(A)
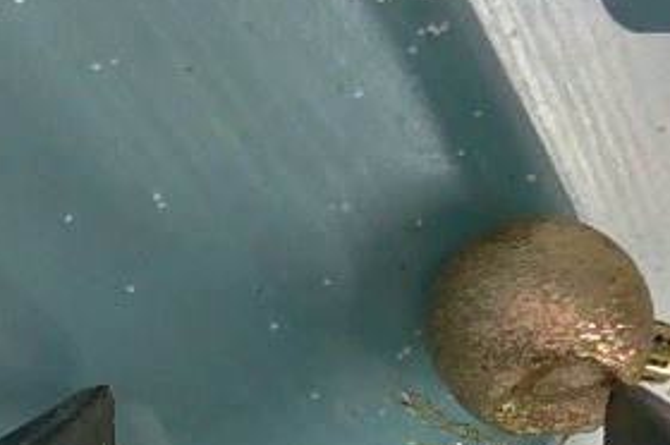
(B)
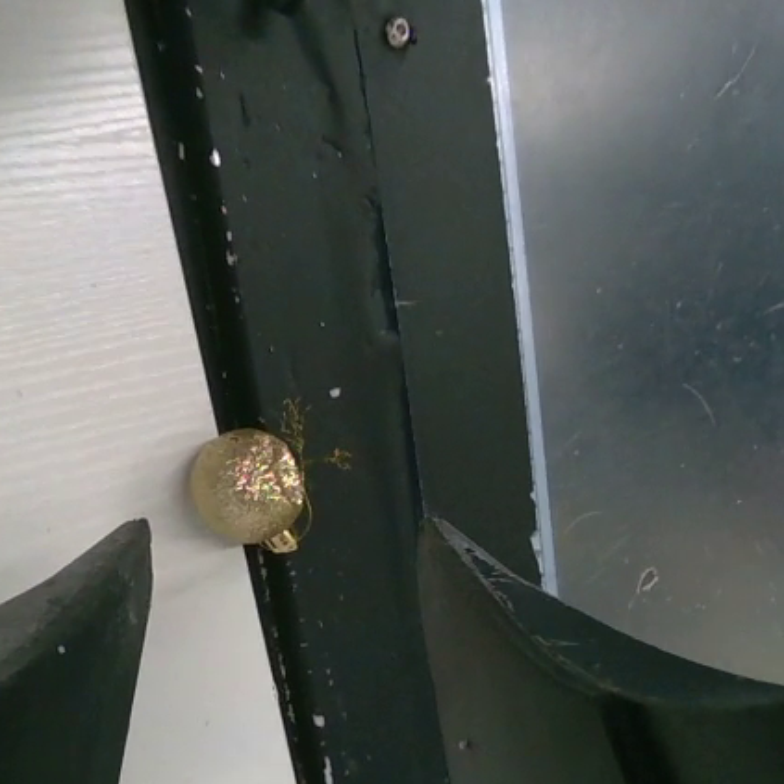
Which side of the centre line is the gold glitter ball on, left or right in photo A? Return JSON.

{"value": "right"}

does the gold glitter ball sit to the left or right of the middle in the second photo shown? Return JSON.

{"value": "left"}

